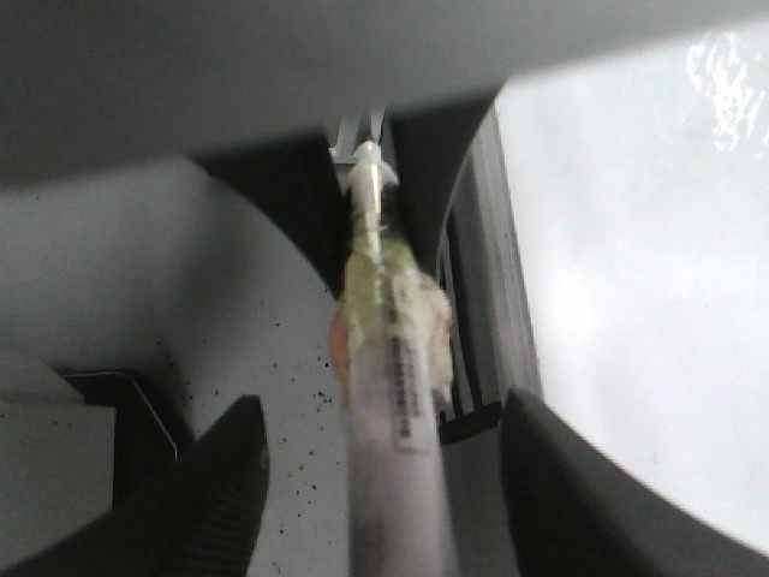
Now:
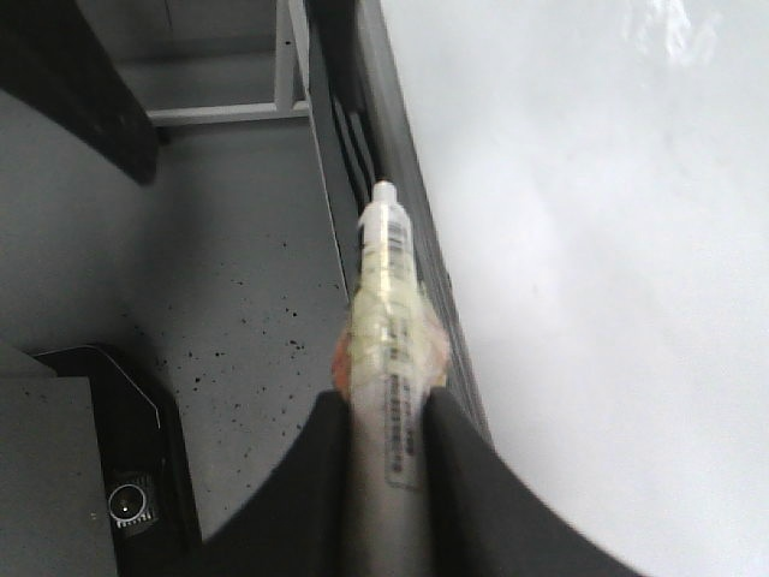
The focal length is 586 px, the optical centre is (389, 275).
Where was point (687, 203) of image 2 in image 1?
out of view
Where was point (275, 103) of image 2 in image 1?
[336, 149]
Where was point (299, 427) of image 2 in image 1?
[315, 487]
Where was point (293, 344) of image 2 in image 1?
[321, 396]
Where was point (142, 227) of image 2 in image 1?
[189, 257]
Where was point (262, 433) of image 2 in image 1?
[277, 486]
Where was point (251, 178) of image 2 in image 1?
hidden
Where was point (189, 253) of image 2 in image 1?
[231, 288]
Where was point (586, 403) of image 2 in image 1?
out of view
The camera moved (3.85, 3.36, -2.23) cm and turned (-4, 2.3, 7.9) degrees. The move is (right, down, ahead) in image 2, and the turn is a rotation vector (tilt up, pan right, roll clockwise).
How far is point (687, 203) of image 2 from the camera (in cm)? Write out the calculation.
Same point in image 1: out of view, so can't triangulate
Depth: about 21.9 cm
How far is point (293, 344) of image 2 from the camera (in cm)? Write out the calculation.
Same point in image 1: (321, 396)
Lens distortion: small
With the camera's turn undone = (321, 396) rotated by (4, -2.3, -7.9) degrees = (312, 364)
Parallax in y = 364 - 344 = 20 px
Pixels from centre = 364 - 275 = 89 px
Depth = (focal length * move down - pixels from centre * move ahead) / parallax = (586 * 3.36 - 89 * (-2.23)) / 20 = (1968.96 - (-198.47)) / 20 = 2167.43 / 20 = 108.4 cm
